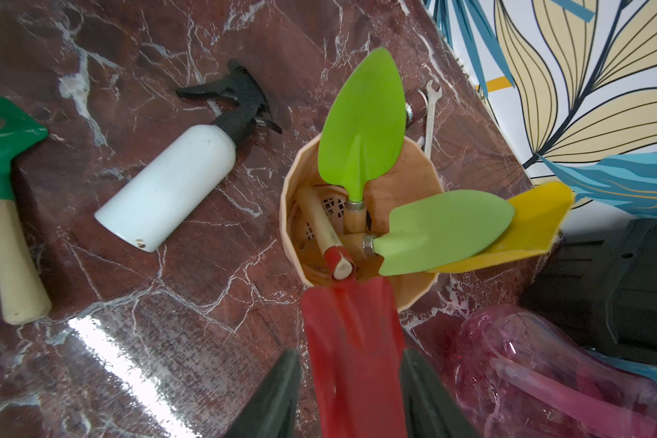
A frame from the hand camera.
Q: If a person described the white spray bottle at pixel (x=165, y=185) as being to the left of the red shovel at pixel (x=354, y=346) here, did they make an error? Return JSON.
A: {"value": "no"}
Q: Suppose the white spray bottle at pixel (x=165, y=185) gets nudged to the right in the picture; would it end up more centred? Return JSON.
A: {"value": "yes"}
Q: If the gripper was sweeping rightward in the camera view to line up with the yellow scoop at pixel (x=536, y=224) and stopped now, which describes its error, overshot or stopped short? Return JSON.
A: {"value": "stopped short"}
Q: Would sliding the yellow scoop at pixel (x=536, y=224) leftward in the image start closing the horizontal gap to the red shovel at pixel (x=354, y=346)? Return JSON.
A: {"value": "yes"}
